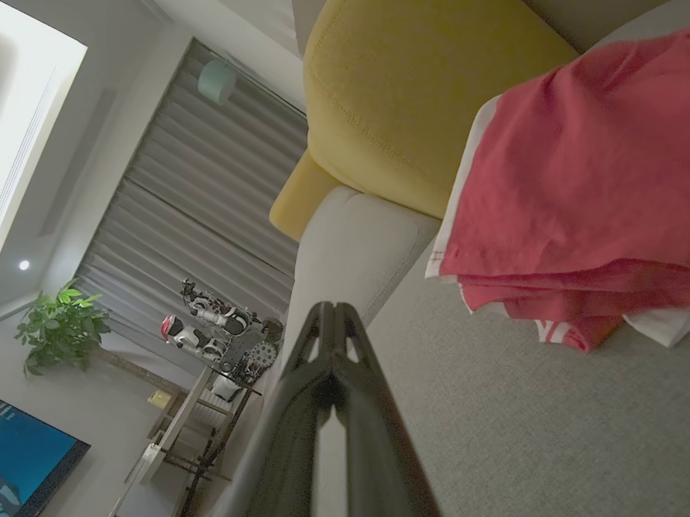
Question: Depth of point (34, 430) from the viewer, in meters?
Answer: 2.480

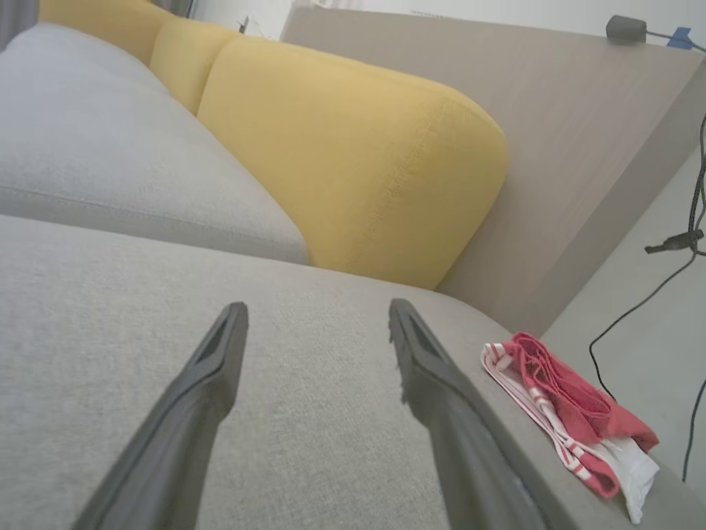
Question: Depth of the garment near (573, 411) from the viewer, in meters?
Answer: 0.344

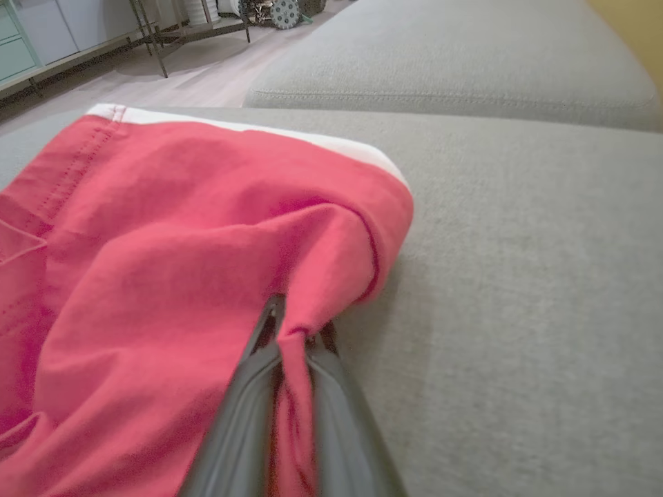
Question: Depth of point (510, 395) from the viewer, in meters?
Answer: 0.114

